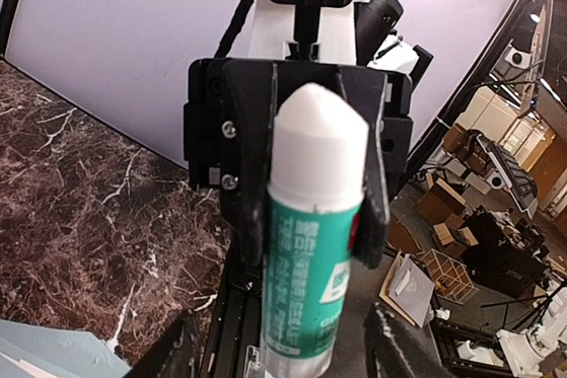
How far must the fingertips go to be at the small white cap at pixel x=320, y=132?

6.1 cm

